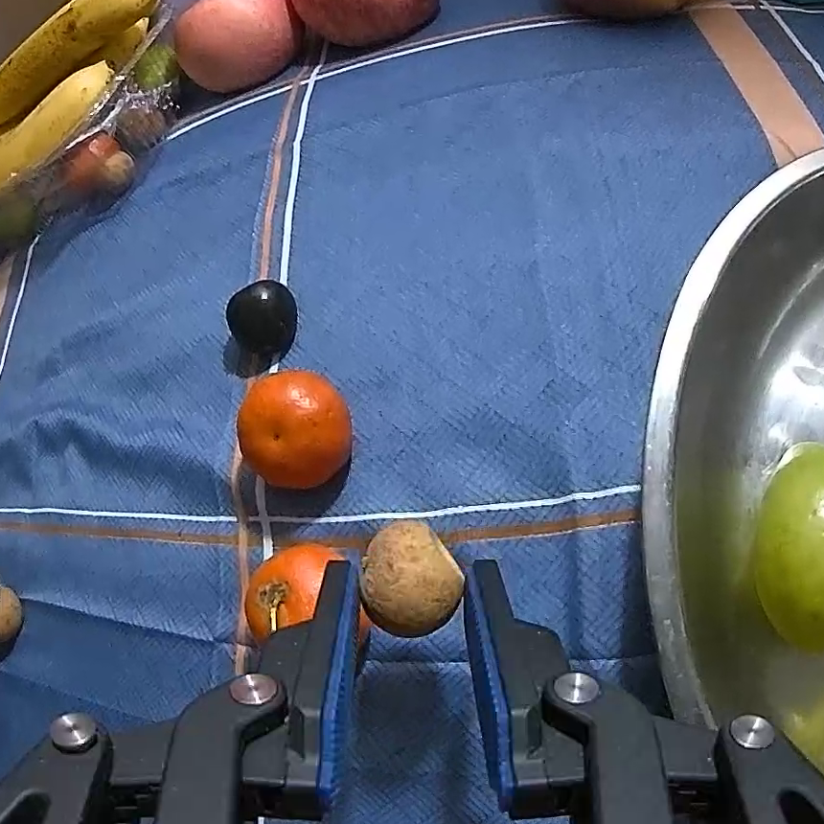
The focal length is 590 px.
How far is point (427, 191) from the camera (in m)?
0.212
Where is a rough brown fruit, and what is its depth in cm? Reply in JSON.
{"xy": [409, 583], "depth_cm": 12.1}
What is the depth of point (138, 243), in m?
0.267
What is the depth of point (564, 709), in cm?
7.3
